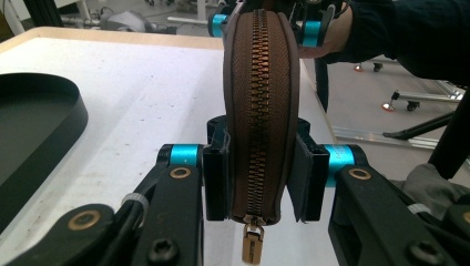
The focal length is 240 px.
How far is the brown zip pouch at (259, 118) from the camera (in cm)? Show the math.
True span ≈ 2.6 cm
Edge pixels: (226, 118), (297, 118)
Apparent span = 297 − 226 = 71 px
Depth = focal length × true span / apparent span = 240 × 2.6 / 71 = 8.8 cm
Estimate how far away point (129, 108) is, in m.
0.30
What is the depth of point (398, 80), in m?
1.82
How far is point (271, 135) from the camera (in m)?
0.09
